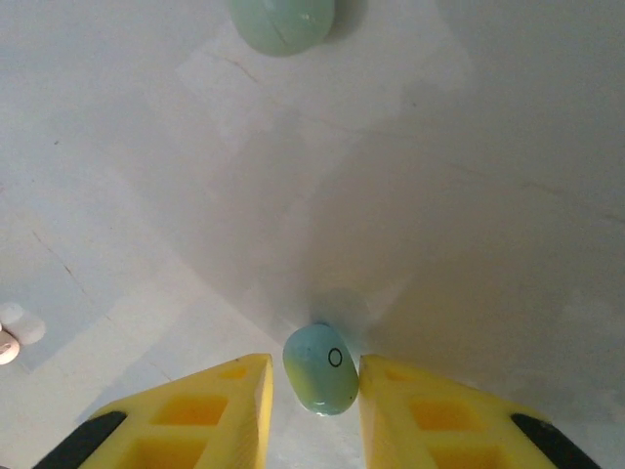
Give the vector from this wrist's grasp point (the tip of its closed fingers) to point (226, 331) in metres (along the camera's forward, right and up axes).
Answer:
(0.021, -0.027, 0.004)

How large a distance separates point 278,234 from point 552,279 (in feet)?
0.17

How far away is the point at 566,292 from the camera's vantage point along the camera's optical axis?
6.5 cm

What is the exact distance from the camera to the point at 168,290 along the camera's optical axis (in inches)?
4.61

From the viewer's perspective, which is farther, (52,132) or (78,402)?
(78,402)

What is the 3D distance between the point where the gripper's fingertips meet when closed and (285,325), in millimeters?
15

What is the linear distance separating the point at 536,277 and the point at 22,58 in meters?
0.12

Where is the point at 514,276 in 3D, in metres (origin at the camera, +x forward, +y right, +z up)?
(0.067, 0.036, -0.007)

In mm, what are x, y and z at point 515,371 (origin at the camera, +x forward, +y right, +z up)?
(78, 42, -28)

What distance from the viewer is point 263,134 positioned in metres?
0.07

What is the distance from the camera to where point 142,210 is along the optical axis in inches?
4.03

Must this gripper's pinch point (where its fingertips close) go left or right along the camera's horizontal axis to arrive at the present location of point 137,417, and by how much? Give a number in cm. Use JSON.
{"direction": "left", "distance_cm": 3.0}

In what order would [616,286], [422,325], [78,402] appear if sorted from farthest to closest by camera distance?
[78,402]
[422,325]
[616,286]

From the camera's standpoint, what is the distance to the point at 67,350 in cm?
18.3

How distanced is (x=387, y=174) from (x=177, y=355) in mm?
107

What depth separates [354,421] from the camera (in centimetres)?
11.2

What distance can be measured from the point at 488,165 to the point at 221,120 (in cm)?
5.0

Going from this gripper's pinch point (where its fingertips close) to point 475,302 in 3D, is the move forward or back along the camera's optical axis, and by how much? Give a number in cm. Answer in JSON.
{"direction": "back", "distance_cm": 2.0}

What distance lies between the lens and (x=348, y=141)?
2.65 inches

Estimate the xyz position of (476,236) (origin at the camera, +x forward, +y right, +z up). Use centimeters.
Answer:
(6.7, 2.9, 0.0)

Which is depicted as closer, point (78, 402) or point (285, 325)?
point (285, 325)

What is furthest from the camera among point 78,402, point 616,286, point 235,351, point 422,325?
point 78,402

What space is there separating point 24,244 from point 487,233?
159 millimetres

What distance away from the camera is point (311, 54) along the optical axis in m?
0.06

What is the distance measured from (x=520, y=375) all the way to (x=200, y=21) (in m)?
0.09

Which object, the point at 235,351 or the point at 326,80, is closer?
the point at 326,80

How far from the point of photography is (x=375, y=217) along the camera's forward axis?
0.239 ft
